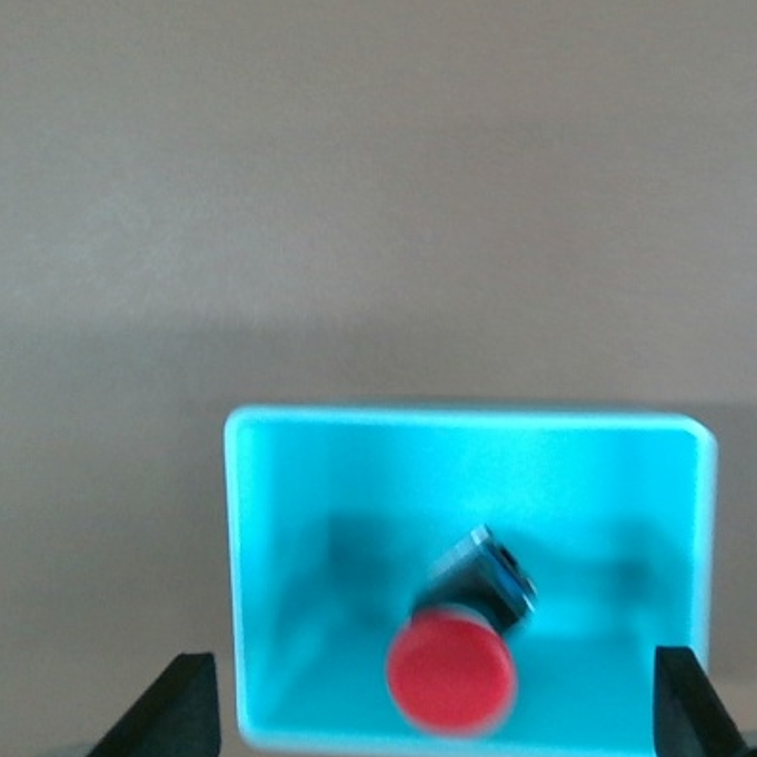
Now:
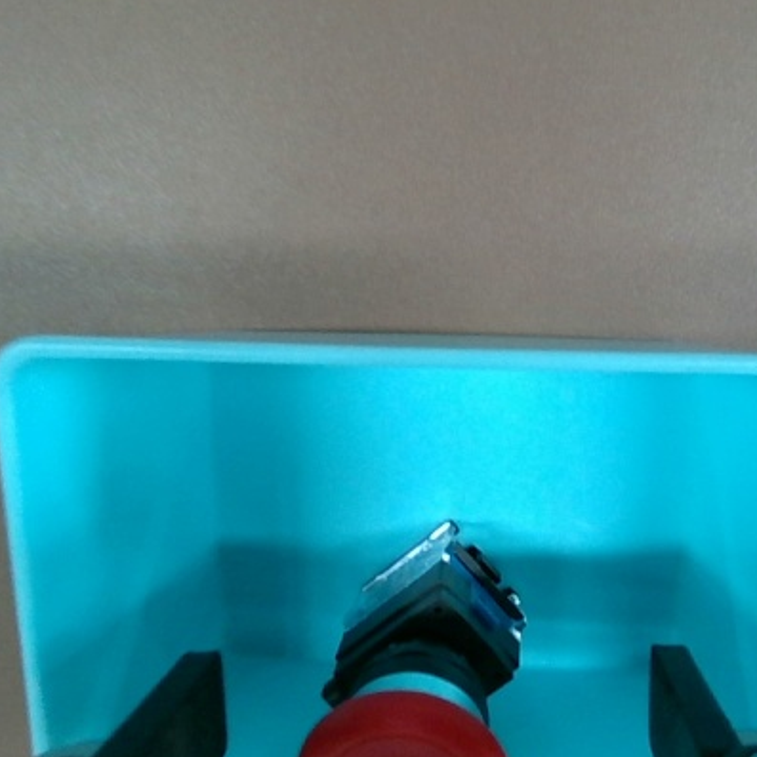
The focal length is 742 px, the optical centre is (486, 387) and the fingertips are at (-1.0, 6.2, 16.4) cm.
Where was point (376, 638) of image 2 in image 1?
[437, 597]
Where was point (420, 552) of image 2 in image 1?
[464, 544]
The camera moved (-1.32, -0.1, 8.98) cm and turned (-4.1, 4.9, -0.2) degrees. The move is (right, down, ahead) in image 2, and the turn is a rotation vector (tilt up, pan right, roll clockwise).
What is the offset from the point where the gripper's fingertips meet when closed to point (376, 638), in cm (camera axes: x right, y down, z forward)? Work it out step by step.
Match in image 1: (437, 597)
Lens distortion: small
Corrected for the turn = (437, 597) rotated by (4.1, -4.9, 0.2) degrees = (374, 542)
Parallax in y = 542 - 638 = -96 px
Pixels from centre = 542 - 387 = 155 px
Depth = (focal length · move down - pixels from centre · move ahead) / parallax = (742 · (-0.1) - 155 · 8.98) / (-96) = (-74.2 - 1391.9) / (-96) = -1466.1 / (-96) = 15.3 cm
Right of the camera = (x - centre x) · depth / focal length = (376 - 486) · 15.3 / 742 = -2.3 cm
Down from the camera = (y - centre y) · depth / focal length = (638 - 387) · 15.3 / 742 = 5.2 cm
From the fingertips = (right, down, depth) - fingertips = (-2.3, 5.2, 15.3) - (-1.0, 6.2, 16.4) = (-1.3, -1.0, -1.1) cm
Between the fingers? maybe
